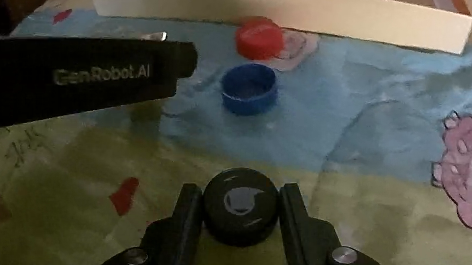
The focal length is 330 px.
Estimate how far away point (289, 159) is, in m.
0.151
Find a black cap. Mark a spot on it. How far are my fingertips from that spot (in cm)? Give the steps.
Where the fingertips would meet: at (244, 199), depth ≈ 12.9 cm
Black cap: at (241, 201), depth ≈ 11.8 cm
Ahead = object depth − fingertip depth = 11.8 − 12.9 = -1.1 cm
Right of the fingertips ≈ -0.1 cm
Down from the fingertips ≈ -0.2 cm
Straight-line distance = √(ahead² + right² + down²) = √((-1.1)² + (-0.1)² + (-0.2)²) = 1.1 cm
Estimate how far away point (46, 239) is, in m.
0.129
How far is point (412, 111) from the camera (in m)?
0.164
